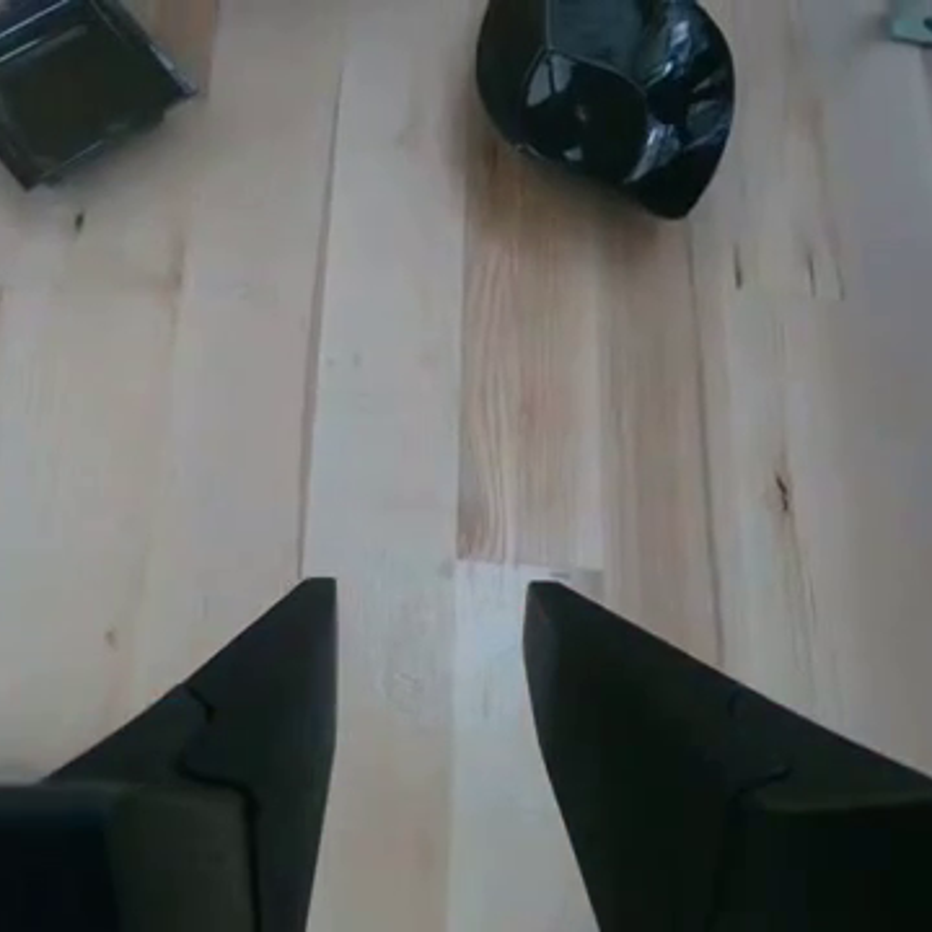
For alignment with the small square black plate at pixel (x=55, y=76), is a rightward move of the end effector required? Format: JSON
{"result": false}
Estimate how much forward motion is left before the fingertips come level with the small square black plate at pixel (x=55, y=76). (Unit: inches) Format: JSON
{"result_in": 7.7}
